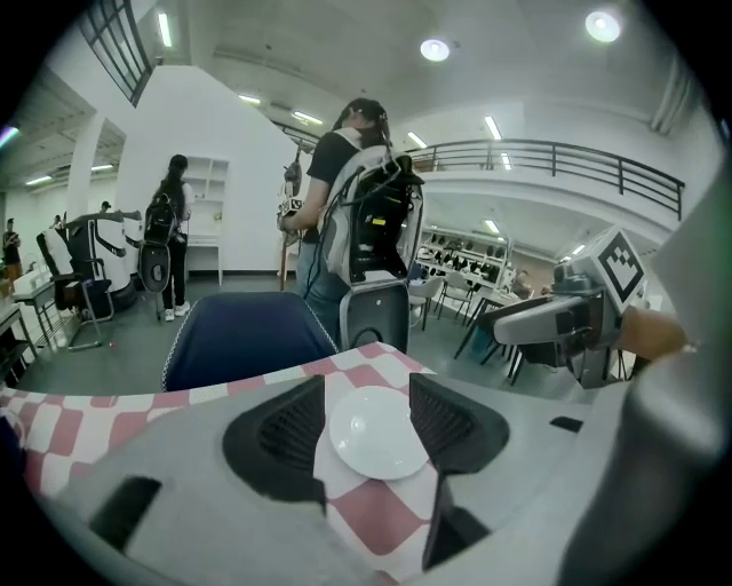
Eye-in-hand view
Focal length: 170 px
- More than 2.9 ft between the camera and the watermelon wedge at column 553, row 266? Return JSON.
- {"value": null}
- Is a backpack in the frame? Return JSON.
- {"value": true}
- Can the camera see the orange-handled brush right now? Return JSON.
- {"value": false}
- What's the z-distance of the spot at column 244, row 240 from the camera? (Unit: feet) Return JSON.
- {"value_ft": 8.1}
